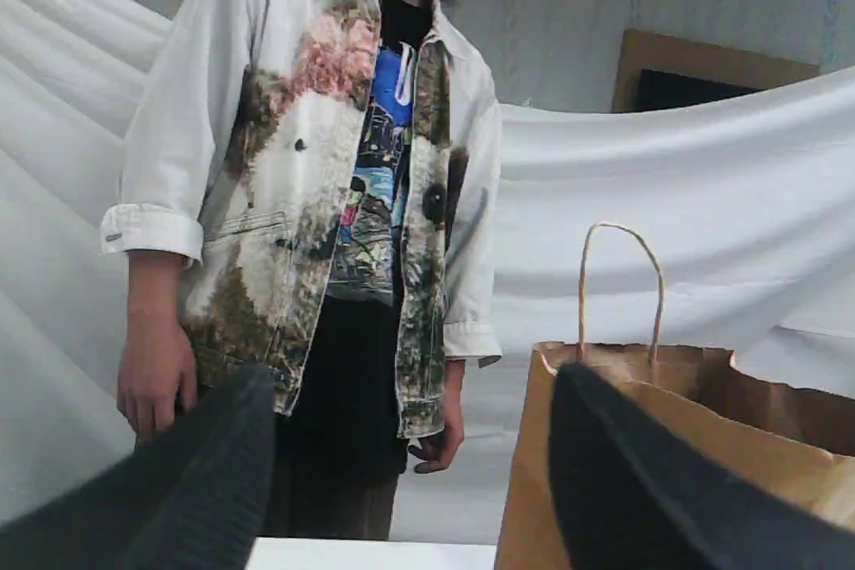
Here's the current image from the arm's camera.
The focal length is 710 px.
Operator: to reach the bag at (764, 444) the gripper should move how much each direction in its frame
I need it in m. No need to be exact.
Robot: right by 0.17 meters, down by 0.13 meters and forward by 0.18 meters
